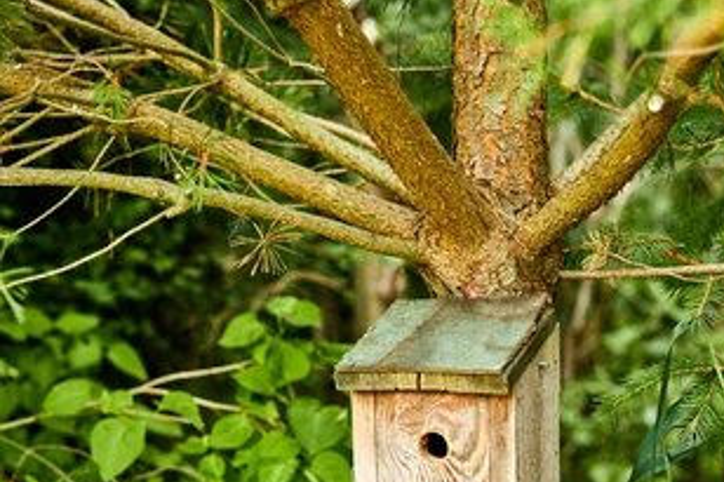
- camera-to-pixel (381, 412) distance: 1.78 m
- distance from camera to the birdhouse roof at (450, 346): 1.74 m
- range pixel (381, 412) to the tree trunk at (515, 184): 0.22 m
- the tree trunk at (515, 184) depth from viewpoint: 1.85 m
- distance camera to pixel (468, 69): 1.87 m
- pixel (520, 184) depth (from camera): 1.85 m
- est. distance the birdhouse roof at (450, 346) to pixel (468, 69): 0.26 m
